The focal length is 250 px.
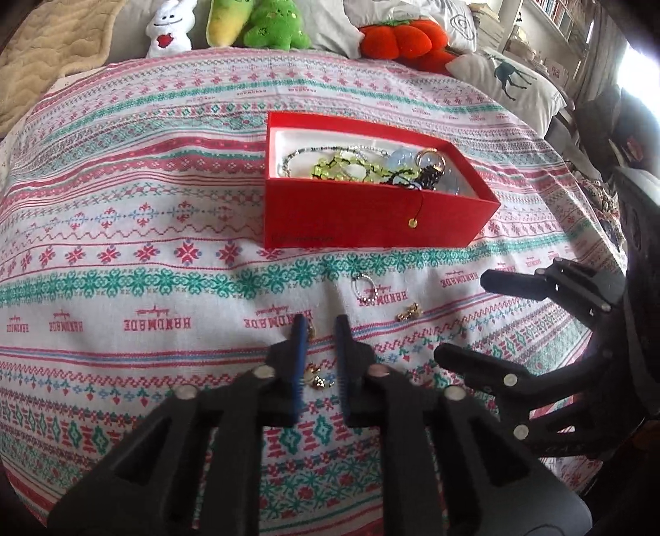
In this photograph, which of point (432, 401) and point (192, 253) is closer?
point (432, 401)

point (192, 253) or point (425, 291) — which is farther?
point (425, 291)

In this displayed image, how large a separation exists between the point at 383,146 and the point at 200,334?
0.199 metres

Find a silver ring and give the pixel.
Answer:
(363, 284)

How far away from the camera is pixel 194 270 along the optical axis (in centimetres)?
14.2

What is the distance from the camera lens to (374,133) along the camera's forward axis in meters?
0.200

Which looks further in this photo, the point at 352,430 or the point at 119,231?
the point at 119,231

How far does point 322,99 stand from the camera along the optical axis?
297 millimetres

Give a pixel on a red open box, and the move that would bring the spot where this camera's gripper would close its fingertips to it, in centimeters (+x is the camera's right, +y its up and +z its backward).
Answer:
[371,218], offset (3.3, 6.1, -2.6)

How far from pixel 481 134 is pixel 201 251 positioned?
0.509 m

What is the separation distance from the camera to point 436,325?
15.7 cm

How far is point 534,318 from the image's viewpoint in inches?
6.78

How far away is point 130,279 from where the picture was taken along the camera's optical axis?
0.384 feet

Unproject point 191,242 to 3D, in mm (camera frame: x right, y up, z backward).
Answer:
(-83, 11, -150)

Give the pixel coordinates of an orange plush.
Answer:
(404, 37)

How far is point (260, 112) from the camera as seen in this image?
0.241 meters

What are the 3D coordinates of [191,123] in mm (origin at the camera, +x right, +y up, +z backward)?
(-132, 140, -210)

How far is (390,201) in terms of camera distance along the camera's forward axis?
14.6cm

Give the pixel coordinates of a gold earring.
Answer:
[408,311]

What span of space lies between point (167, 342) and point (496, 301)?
239 mm

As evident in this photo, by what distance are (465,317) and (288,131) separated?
0.647 feet
